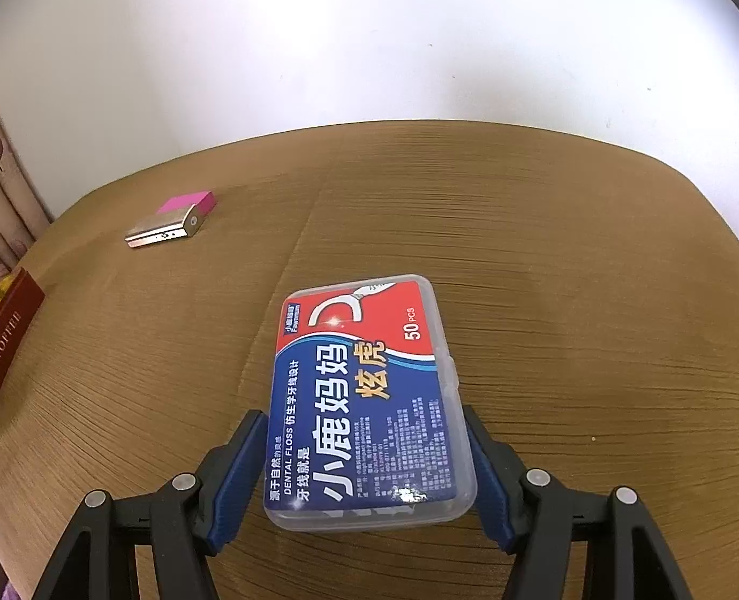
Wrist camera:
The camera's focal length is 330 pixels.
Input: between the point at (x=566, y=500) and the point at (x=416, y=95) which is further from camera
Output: The point at (x=416, y=95).
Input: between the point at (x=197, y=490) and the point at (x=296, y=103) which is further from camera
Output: The point at (x=296, y=103).
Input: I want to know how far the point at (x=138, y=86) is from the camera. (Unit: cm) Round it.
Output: About 41 centimetres.
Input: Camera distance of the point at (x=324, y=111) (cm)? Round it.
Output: About 45 centimetres.
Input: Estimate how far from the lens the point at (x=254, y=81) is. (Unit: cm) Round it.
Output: About 42 centimetres.
